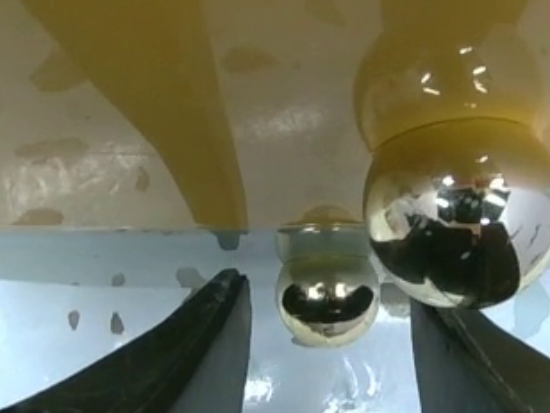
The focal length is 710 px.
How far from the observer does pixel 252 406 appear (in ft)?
0.666

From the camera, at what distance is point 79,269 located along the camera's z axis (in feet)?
0.681

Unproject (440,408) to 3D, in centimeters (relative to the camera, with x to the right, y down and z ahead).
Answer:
(2.6, 3.1, 10.8)

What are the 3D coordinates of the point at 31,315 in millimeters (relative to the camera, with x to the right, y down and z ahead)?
(-68, 30, 203)

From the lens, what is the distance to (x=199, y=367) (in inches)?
3.69

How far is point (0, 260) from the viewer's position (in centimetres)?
20.5

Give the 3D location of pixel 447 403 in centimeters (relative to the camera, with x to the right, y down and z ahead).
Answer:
(2.5, 2.9, 10.2)

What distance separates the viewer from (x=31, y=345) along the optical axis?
7.90 inches

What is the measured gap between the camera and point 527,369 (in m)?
0.086

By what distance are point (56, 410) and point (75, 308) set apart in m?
0.135

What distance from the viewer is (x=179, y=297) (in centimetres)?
20.9

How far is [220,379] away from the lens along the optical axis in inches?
4.36

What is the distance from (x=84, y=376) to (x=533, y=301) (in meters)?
0.169

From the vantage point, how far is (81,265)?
0.208 m
